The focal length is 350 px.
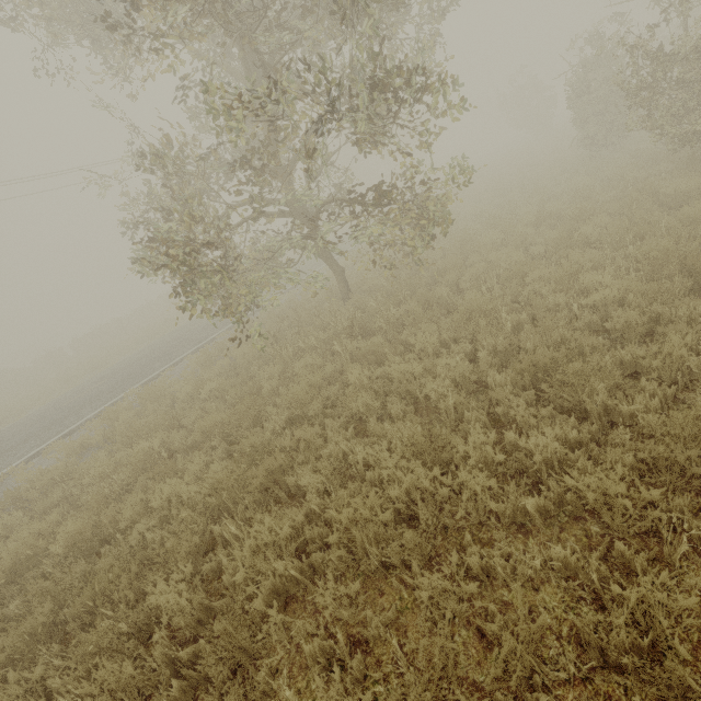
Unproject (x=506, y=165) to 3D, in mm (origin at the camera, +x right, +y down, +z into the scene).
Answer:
(10778, -12744, 24203)

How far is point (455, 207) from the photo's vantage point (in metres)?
18.4

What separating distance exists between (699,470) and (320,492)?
380cm

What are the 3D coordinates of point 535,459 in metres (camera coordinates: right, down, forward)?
(1.85, 1.09, 3.51)

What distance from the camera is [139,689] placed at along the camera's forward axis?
3354 mm

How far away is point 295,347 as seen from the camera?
31.6 ft

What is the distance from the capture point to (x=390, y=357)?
6.61 meters

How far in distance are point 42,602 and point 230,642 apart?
320 cm

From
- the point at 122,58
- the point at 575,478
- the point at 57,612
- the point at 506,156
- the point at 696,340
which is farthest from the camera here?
the point at 506,156

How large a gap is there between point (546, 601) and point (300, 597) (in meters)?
2.30

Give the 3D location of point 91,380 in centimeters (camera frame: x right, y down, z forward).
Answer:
(-1207, 140, 1633)

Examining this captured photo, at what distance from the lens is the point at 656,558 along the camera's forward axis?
109 inches

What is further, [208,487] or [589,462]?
[208,487]

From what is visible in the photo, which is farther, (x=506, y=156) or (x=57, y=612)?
(x=506, y=156)

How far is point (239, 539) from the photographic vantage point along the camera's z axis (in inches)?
176

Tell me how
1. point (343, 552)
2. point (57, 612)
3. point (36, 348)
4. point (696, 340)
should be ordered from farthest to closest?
point (36, 348) → point (57, 612) → point (696, 340) → point (343, 552)

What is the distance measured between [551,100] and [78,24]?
34707 mm

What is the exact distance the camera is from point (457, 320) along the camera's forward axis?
6.73 metres

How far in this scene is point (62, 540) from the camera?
5195mm

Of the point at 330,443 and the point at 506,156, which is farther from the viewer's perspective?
the point at 506,156

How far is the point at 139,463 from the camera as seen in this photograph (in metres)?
6.65

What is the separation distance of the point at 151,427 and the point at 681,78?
1460 cm

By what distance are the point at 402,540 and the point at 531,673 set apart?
1.21 metres
